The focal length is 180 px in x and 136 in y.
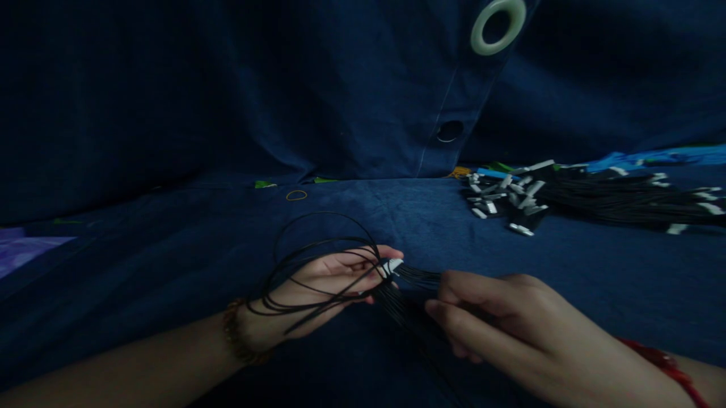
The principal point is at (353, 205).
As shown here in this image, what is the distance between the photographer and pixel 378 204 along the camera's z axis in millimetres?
352

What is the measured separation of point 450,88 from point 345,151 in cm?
23.0

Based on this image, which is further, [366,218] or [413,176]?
[413,176]

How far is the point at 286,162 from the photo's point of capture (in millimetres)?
412

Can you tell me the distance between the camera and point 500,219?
29.9cm

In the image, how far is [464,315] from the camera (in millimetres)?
109

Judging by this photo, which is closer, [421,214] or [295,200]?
[421,214]

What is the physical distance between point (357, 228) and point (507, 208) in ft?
0.864

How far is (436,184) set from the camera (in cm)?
41.3

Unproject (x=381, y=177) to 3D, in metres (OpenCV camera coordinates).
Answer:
(0.066, -0.088, 0.421)

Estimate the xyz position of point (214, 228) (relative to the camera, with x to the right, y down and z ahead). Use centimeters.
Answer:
(-23.2, 5.0, 30.0)

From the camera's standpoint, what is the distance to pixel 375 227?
0.296 m

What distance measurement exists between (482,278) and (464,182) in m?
0.379

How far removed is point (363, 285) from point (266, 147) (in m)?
0.409

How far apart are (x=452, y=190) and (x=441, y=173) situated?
0.192ft

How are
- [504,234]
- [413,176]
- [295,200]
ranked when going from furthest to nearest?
[413,176] > [295,200] > [504,234]

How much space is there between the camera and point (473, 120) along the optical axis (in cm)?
34.4

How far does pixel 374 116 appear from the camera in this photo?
0.328 m

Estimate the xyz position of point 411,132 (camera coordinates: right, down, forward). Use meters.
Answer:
(0.116, -0.195, 0.359)

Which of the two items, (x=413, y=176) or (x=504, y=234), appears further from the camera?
(x=413, y=176)

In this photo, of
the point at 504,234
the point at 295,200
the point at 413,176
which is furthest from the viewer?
the point at 413,176

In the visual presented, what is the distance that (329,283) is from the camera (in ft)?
0.464

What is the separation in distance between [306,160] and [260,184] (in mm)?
137
